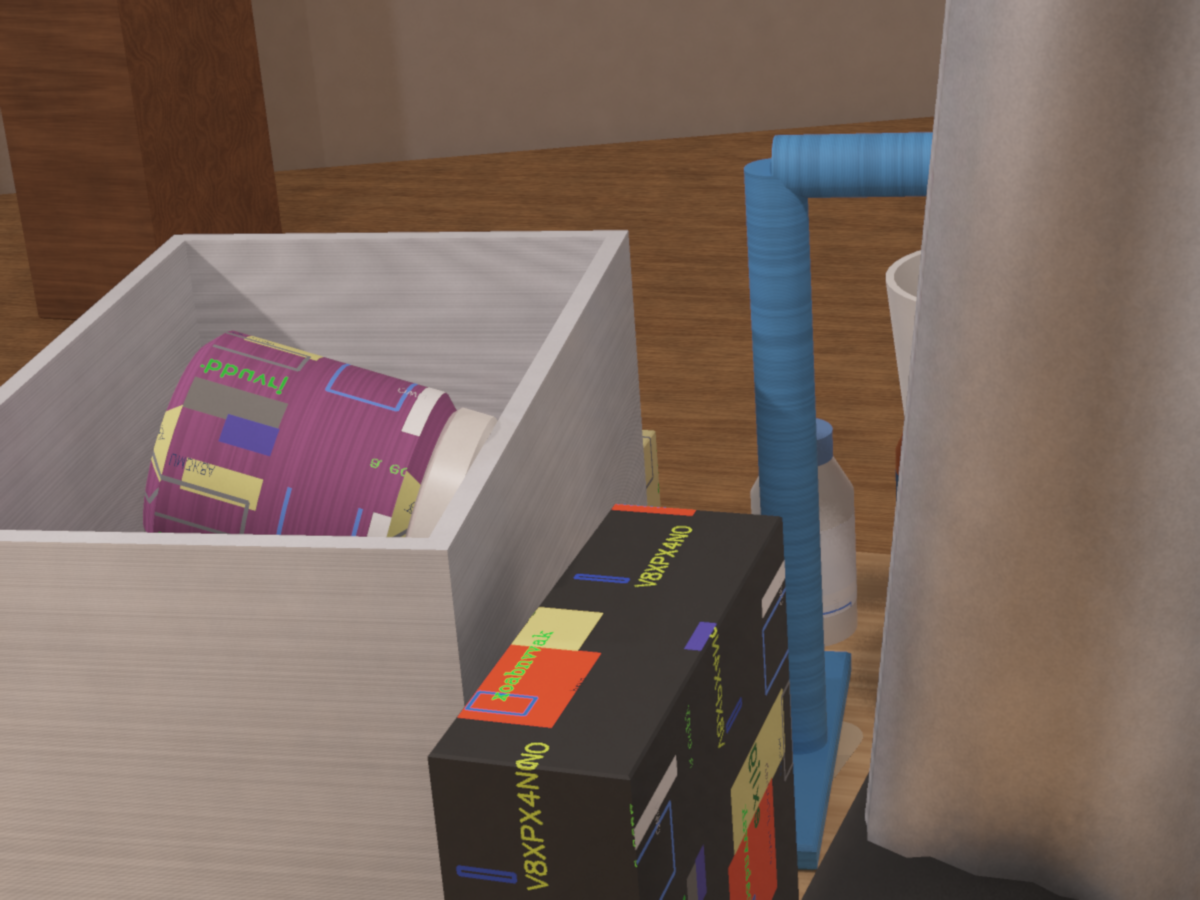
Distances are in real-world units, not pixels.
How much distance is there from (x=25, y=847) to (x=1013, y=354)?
0.434 meters

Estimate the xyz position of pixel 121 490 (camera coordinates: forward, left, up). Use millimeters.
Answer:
(894, 192, -16)

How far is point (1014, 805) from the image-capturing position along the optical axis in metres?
0.460

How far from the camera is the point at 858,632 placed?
105.1 centimetres

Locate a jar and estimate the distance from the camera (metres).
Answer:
(304,447), 0.713 metres

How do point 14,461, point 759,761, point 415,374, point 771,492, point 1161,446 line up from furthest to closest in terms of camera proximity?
point 415,374 → point 771,492 → point 14,461 → point 759,761 → point 1161,446

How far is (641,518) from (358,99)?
3.537 m

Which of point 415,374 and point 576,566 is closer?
point 576,566

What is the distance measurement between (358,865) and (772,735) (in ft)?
0.455

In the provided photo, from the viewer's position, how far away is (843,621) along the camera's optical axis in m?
1.041

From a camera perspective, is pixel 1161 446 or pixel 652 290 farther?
pixel 652 290

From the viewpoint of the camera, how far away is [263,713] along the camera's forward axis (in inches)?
27.22

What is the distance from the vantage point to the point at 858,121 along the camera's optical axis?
422.2 cm

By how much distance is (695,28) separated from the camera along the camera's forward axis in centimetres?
413.7

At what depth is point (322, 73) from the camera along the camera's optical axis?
4136 mm

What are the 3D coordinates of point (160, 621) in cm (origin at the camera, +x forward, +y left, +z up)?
(68.5, 13.5, -5.3)

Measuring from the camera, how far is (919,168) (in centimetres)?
82.1

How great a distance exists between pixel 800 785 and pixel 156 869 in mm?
292
